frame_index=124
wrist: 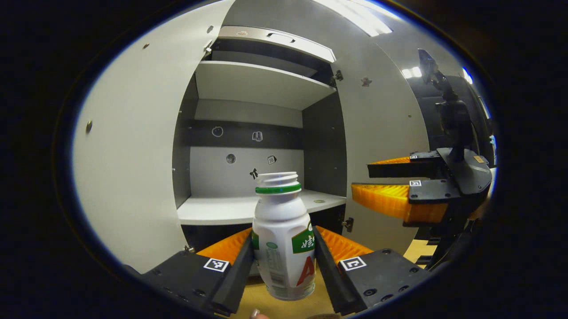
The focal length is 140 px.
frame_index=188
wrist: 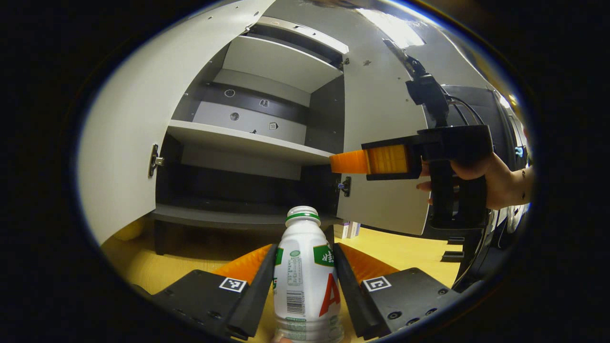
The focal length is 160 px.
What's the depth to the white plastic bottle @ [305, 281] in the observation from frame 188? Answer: Around 84 millimetres.
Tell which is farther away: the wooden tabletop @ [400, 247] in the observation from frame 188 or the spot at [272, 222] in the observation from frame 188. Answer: The farther one is the wooden tabletop @ [400, 247] in the observation from frame 188.
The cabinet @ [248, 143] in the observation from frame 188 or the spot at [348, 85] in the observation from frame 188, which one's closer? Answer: The cabinet @ [248, 143] in the observation from frame 188 is closer to the camera.
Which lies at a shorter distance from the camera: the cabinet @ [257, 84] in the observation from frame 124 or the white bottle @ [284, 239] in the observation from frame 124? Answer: Closer: the white bottle
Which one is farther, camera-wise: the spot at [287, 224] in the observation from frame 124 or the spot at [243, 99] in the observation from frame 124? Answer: The spot at [243, 99] in the observation from frame 124 is the more distant one.
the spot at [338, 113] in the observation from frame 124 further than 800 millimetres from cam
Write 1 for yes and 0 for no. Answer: 0
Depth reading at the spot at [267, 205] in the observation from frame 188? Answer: That's 501 millimetres.
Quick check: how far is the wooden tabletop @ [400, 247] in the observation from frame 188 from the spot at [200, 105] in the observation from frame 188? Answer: Approximately 924 millimetres.
